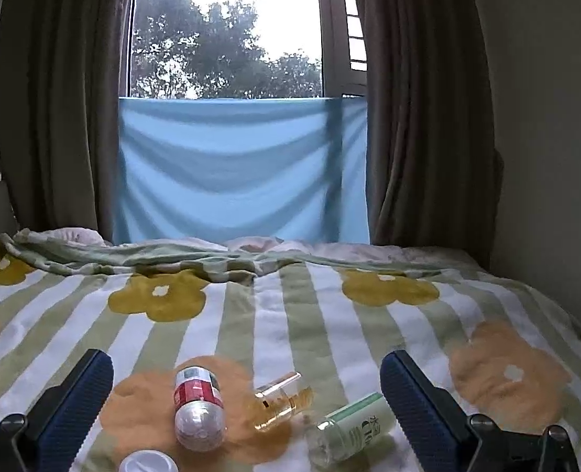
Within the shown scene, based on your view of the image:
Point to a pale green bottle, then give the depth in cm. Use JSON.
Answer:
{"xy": [348, 425], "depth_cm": 30.8}

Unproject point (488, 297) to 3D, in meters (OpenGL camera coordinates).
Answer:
(0.464, -0.131, -0.638)

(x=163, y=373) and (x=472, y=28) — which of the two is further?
(x=472, y=28)

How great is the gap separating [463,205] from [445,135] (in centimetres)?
26.8

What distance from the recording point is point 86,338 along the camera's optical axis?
0.51 m

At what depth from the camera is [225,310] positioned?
0.65m

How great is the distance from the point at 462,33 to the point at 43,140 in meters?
1.68

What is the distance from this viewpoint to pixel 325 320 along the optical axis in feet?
1.98

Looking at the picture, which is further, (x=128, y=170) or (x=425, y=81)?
(x=128, y=170)

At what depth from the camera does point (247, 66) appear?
1.20 m

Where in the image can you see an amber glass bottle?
[280, 401]

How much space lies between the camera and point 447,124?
1.07 meters

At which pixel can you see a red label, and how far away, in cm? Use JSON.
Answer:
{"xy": [197, 391], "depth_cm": 35.7}

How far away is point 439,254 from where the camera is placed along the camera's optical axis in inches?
41.46

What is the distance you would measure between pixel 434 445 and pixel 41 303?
784mm

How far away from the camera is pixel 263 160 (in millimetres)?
1229

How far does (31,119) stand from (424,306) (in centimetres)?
144.5

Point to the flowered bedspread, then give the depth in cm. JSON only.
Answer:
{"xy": [296, 313], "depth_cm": 63.2}

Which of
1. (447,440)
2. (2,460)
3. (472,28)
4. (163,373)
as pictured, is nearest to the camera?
(2,460)

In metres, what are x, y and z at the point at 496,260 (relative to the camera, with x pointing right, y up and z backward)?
(0.804, -0.076, -1.065)

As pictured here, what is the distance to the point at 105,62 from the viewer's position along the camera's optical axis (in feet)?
3.03

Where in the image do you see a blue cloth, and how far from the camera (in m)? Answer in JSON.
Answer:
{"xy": [238, 165], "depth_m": 1.215}
